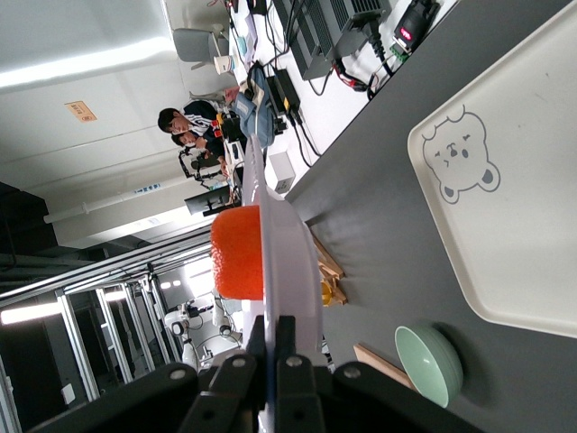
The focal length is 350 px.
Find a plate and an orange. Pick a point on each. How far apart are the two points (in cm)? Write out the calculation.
Plate: at (290, 253), depth ≈ 17.2 cm
Orange: at (236, 253), depth ≈ 18.8 cm
Gap across the image ≈ 2.9 cm
Depth gap = 18.8 - 17.2 = 1.6 cm
Distance = sqrt(gap across the image^2 + depth gap^2) = sqrt(2.9^2 + 1.6^2) = 3.3 cm
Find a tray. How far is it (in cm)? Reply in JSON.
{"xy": [505, 207], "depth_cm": 37.2}
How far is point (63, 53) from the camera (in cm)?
269.3
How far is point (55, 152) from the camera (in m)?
3.77
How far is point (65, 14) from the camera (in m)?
2.43
